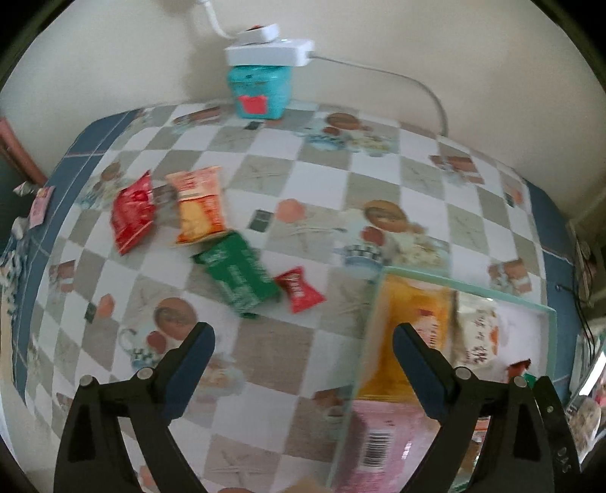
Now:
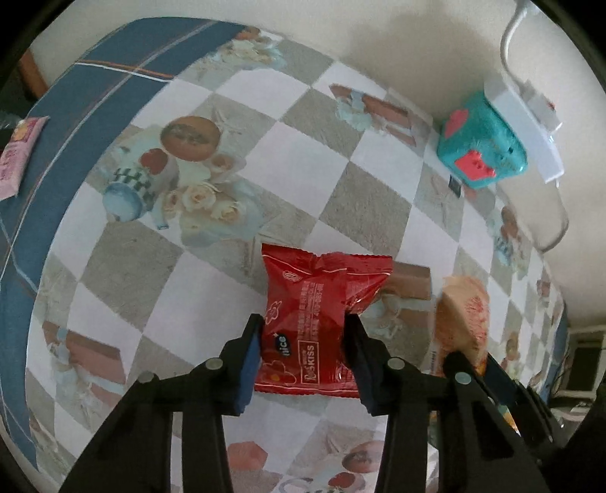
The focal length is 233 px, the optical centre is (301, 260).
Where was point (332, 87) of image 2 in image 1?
[174, 120]
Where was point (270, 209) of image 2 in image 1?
[132, 184]
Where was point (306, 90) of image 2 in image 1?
[159, 129]
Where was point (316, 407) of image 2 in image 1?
[137, 264]
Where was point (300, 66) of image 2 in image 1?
[160, 119]
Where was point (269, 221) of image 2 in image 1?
hidden
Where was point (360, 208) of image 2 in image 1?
[169, 166]
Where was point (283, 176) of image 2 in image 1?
[139, 170]
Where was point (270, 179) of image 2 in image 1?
[134, 173]
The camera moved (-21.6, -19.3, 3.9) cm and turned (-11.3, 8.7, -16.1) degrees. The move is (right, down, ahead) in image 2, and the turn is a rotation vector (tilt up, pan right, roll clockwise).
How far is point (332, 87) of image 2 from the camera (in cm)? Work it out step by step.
In image 1: (174, 120)
Lens distortion: too large to triangulate
Depth by eye ≈ 18.3 cm
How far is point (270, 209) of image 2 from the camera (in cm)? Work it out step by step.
In image 1: (132, 184)
Lens distortion: too large to triangulate
Depth by eye ≈ 15.1 cm
